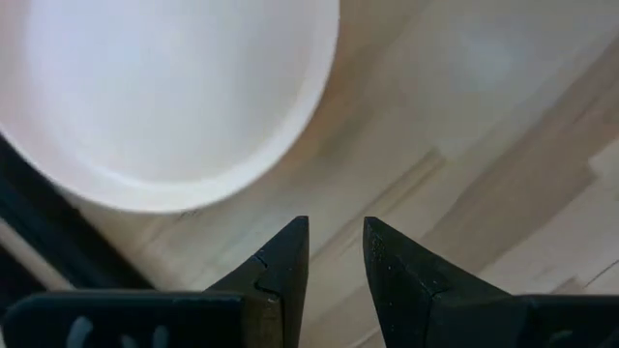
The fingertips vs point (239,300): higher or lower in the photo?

higher

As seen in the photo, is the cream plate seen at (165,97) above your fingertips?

yes

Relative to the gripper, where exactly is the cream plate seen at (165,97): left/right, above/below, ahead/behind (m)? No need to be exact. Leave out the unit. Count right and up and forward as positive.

(-0.09, +0.04, +0.07)

